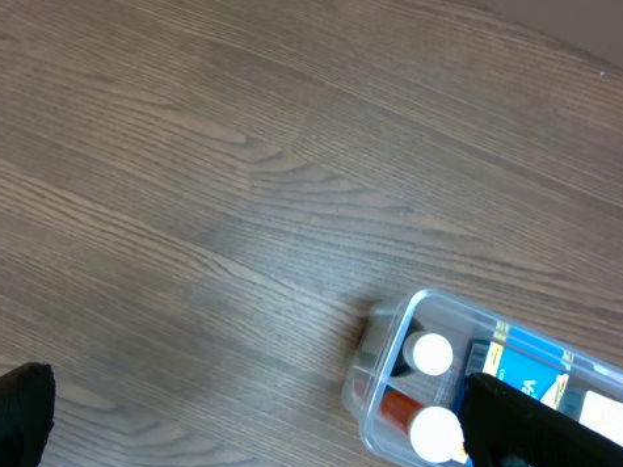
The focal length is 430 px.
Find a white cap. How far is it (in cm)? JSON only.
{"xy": [428, 349], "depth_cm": 30.5}
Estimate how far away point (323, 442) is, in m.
0.401
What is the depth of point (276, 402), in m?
0.402
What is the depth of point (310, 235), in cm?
42.7
